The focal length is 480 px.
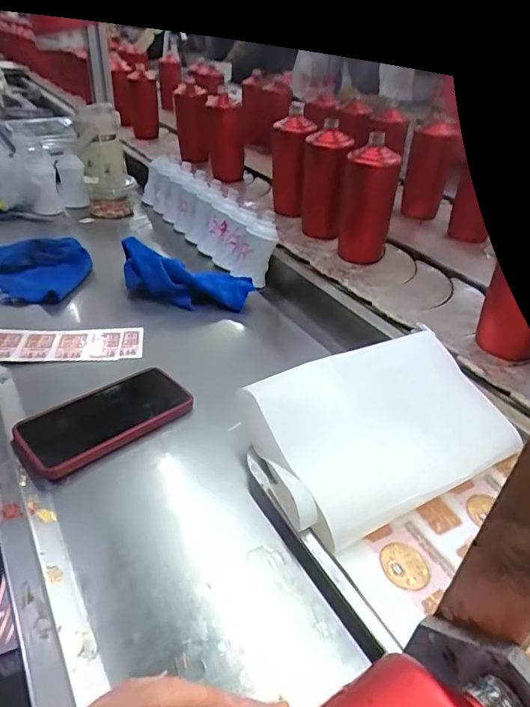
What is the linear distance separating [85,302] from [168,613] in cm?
53.8

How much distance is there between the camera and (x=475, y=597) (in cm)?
24.3

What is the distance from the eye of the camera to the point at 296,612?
359 millimetres

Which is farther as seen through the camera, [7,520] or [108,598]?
[7,520]

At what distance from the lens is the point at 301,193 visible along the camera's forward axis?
953 millimetres

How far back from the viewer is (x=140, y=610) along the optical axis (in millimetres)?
351

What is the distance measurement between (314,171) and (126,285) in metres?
0.40

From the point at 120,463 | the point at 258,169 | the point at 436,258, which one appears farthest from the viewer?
the point at 258,169

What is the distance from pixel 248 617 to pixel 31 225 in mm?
950

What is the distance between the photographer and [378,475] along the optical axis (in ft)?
1.84

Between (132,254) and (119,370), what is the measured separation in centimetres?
22.5

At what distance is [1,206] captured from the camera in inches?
38.85

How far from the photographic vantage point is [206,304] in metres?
0.76

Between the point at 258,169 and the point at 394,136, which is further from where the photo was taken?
the point at 258,169

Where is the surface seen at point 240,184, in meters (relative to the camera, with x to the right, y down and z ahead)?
(-0.061, -0.426, 1.221)

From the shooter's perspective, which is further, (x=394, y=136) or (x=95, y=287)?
(x=394, y=136)

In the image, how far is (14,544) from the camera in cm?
38.6

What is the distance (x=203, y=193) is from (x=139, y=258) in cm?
30.4

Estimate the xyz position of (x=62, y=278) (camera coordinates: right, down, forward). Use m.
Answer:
(-0.340, -0.126, 0.813)

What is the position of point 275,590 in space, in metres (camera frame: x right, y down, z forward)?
(0.008, 0.181, 0.369)

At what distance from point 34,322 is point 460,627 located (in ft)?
2.21

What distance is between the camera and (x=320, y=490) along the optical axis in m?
0.56

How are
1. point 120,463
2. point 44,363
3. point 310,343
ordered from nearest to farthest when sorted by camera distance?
point 120,463 → point 44,363 → point 310,343
